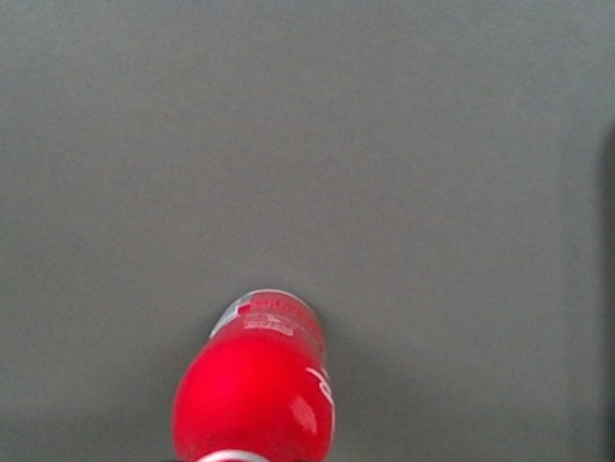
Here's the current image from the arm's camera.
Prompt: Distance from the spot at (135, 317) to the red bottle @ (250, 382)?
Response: 149 mm

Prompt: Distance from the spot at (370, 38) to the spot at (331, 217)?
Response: 83 mm

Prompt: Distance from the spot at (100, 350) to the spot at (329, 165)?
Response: 145 mm

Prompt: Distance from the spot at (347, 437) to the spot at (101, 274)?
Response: 146 mm

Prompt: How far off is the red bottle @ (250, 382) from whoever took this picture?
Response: 162 mm

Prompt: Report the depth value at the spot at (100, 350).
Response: 294 mm

